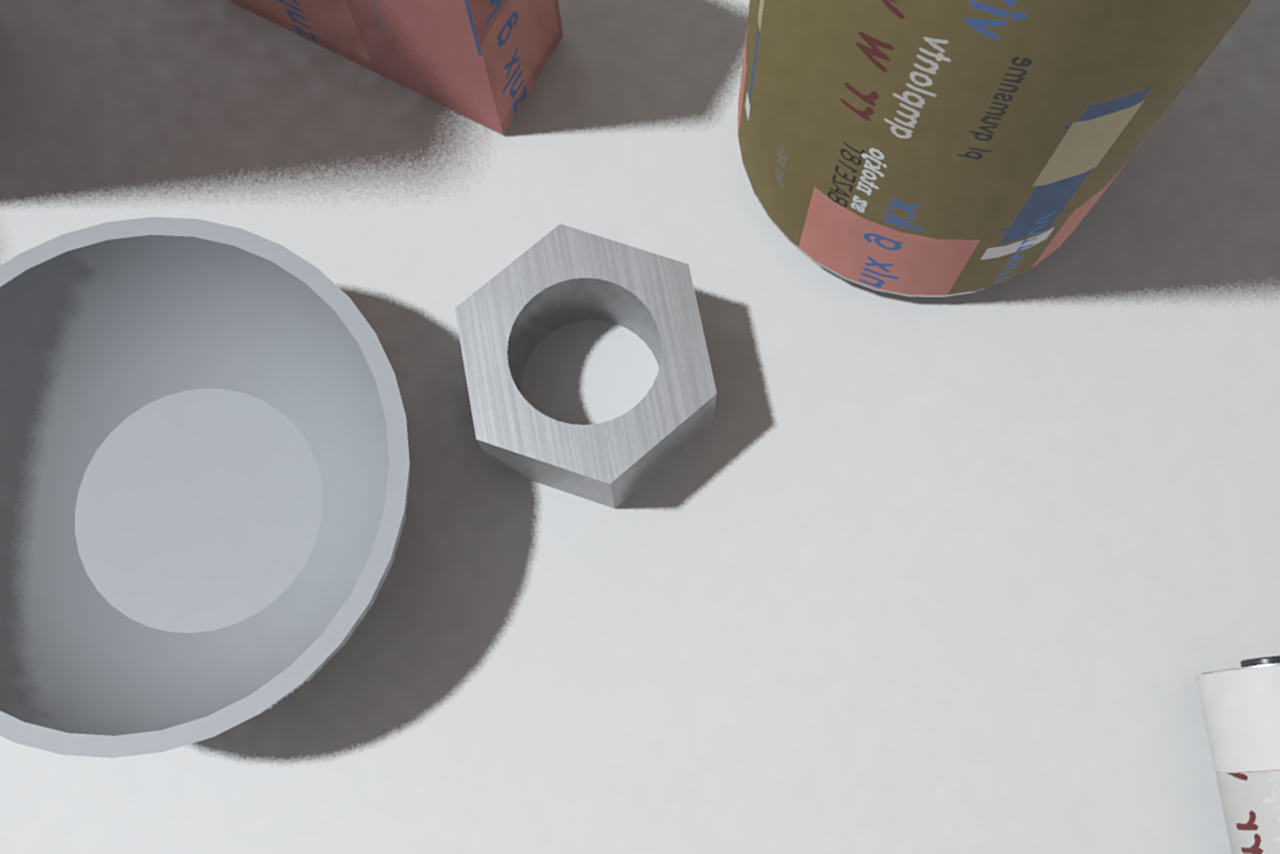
the nut at (555, 301)–the bowl at (183, 482) distance (inches) = 2.8
range to the nut at (555, 301) (inches) = 8.4
Euclidean distance pixel (412, 361) to pixel (1092, 194) (inches) = 4.6
the bowl at (183, 482) depth estimate (inches) = 8.5
Euclidean distance pixel (120, 612) to pixel (379, 582) (inches) = 2.2
depth to pixel (1092, 194) (inches) = 7.7
